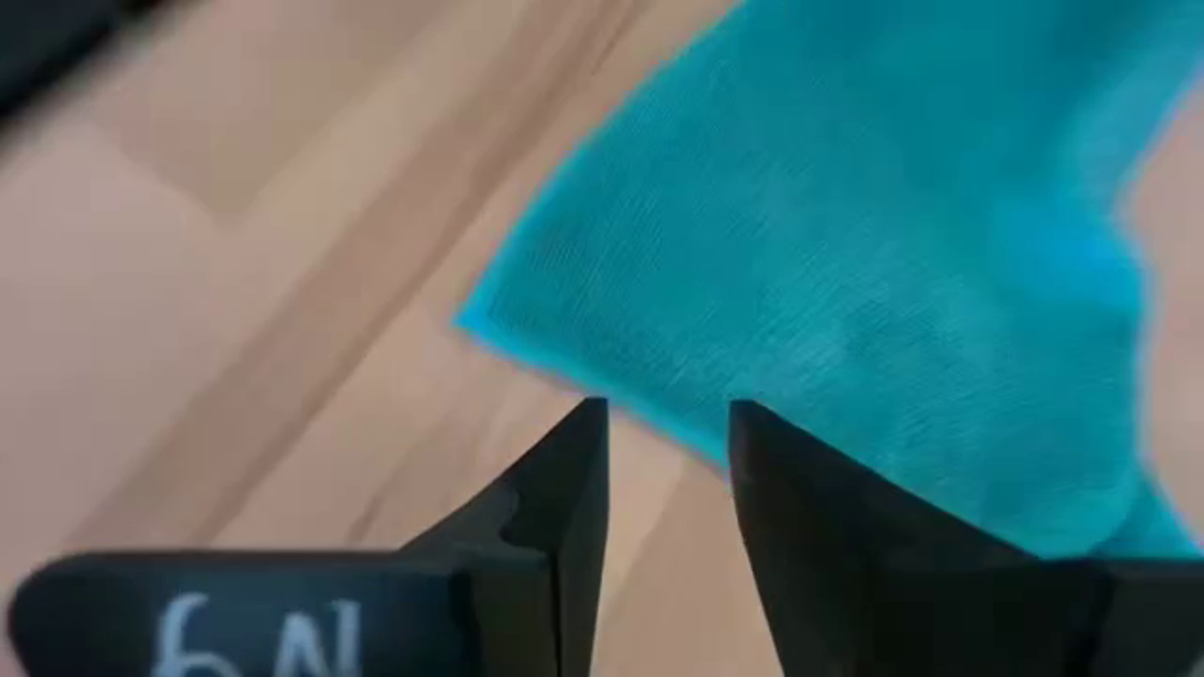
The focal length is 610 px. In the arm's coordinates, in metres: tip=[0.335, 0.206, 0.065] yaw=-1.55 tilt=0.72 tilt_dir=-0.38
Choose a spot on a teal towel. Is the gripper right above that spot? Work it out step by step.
Teal towel: pixel (821, 243)
Spot straight below the gripper: (560, 470)
Offset right in the picture ≈ 0.091 m
Offset up in the picture ≈ 0.081 m
Picture right, in the arm's axes = (cos(yaw), sin(yaw)) = (cos(-1.55), sin(-1.55)) = (0.021, -1.000)
Picture up, in the arm's axes = (-sin(yaw), cos(yaw)) = (1.000, 0.021)
Move = offset right × picture right + offset up × picture up = 0.091 × (0.021, -1.000) + 0.081 × (1.000, 0.021) = (0.083, -0.089) m
New position = tip + move = (0.335, 0.206) + (0.083, -0.089) = (0.418, 0.117) m
Length of the move = √(0.083² + (-0.089)²) = 0.122 m
Lined up (within 0.02 m)? 0.122 ≥ 0.02, so no
